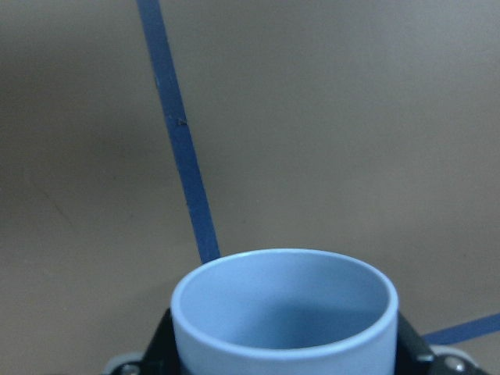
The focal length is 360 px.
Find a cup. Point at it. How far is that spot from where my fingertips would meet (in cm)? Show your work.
Where the fingertips would meet: pixel (278, 319), depth: about 16.0 cm
Cup: pixel (273, 312), depth: about 15.5 cm
Forward = object depth - fingertip depth = 15.5 - 16.0 = -0.5 cm
Right of the fingertips: about -0.2 cm
Down from the fingertips: about -0.5 cm
Distance = sqrt(forward^2 + right^2 + down^2) = sqrt((-0.5)^2 + (-0.2)^2 + (-0.5)^2) = 0.7 cm
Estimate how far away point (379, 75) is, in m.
0.183
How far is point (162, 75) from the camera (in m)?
0.172
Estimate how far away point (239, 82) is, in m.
0.176
